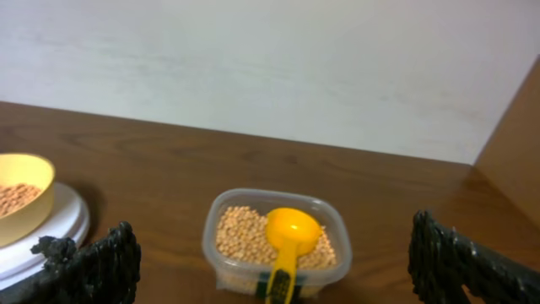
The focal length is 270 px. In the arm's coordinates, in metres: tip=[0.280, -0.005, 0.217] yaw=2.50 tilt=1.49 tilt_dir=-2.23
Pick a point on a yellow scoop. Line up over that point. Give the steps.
Yellow scoop: at (293, 228)
Spot straight below the gripper: below the picture
Gap right in the picture ≈ 0.055 m
Gap up in the picture ≈ 0.179 m
Picture right, in the arm's axes = (cos(yaw), sin(yaw)) = (cos(2.50), sin(2.50)) = (-0.801, 0.598)
Picture up, in the arm's axes = (-sin(yaw), cos(yaw)) = (-0.598, -0.801)
Move = gap right × picture right + gap up × picture up = 0.055 × (-0.801, 0.598) + 0.179 × (-0.598, -0.801) = (-0.151, -0.110) m
Goal = tip + move = (0.280, -0.005) + (-0.151, -0.110) = (0.129, -0.115) m
Length of the move = √((-0.151)² + (-0.110)²) = 0.187 m
Already lined up (within 0.02 m)? 0.187 ≥ 0.02, so no
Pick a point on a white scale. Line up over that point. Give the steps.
White scale: at (66, 224)
Spot straight below the gripper: below the picture
Gap right in the picture ≈ -0.205 m
Gap up in the picture ≈ 0.160 m
Picture right, in the arm's axes = (cos(yaw), sin(yaw)) = (cos(2.50), sin(2.50)) = (-0.801, 0.598)
Picture up, in the arm's axes = (-sin(yaw), cos(yaw)) = (-0.598, -0.801)
Move = gap right × picture right + gap up × picture up = -0.205 × (-0.801, 0.598) + 0.160 × (-0.598, -0.801) = (0.069, -0.251) m
Goal = tip + move = (0.280, -0.005) + (0.069, -0.251) = (0.349, -0.256) m
Length of the move = √(0.069² + (-0.251)²) = 0.260 m
Already lined up (within 0.02 m)? 0.260 ≥ 0.02, so no
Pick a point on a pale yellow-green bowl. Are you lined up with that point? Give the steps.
Pale yellow-green bowl: at (25, 168)
Spot straight below the gripper: below the picture
Gap right in the picture ≈ -0.272 m
Gap up in the picture ≈ 0.205 m
Picture right, in the arm's axes = (cos(yaw), sin(yaw)) = (cos(2.50), sin(2.50)) = (-0.801, 0.598)
Picture up, in the arm's axes = (-sin(yaw), cos(yaw)) = (-0.598, -0.801)
Move = gap right × picture right + gap up × picture up = -0.272 × (-0.801, 0.598) + 0.205 × (-0.598, -0.801) = (0.095, -0.327) m
Goal = tip + move = (0.280, -0.005) + (0.095, -0.327) = (0.375, -0.332) m
Length of the move = √(0.095² + (-0.327)²) = 0.341 m
Lined up (within 0.02 m)? 0.341 ≥ 0.02, so no
